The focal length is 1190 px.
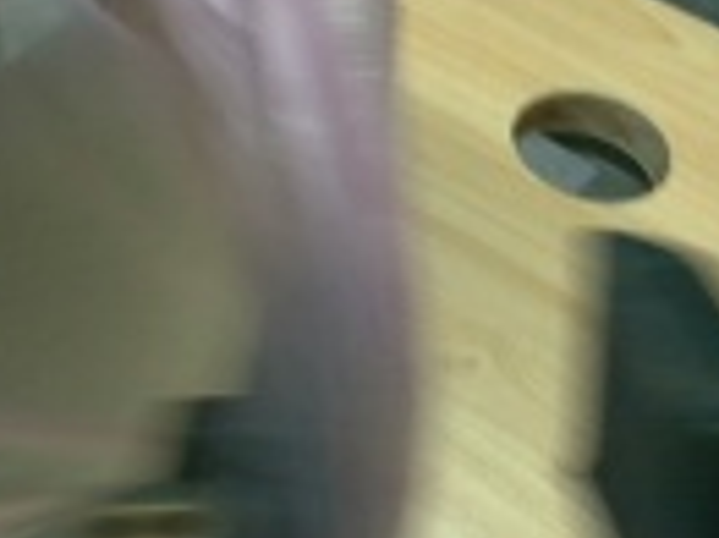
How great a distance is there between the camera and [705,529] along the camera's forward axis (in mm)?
79

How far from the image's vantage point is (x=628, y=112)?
0.383 m

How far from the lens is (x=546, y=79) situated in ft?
1.267

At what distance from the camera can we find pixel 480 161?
1.175ft

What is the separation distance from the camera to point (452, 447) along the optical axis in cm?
29.1

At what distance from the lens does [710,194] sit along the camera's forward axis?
0.360 meters

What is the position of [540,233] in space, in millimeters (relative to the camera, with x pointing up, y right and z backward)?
(10, 52, -341)

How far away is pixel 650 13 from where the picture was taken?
417 millimetres

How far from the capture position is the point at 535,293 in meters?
0.326

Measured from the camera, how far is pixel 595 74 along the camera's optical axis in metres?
0.392
